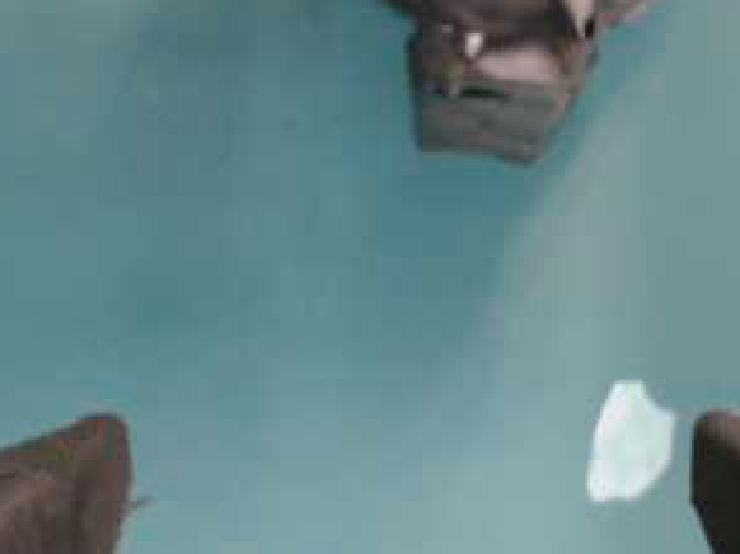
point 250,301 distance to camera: 242 mm.
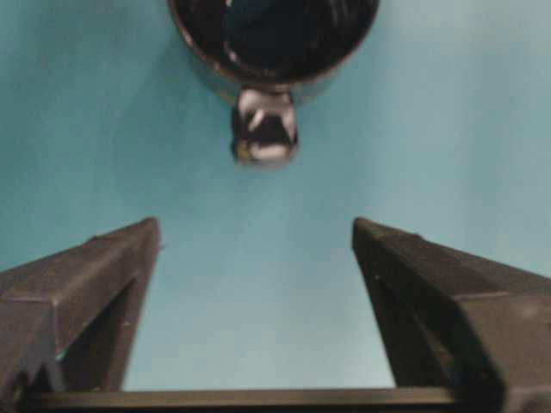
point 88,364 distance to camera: 125 mm.
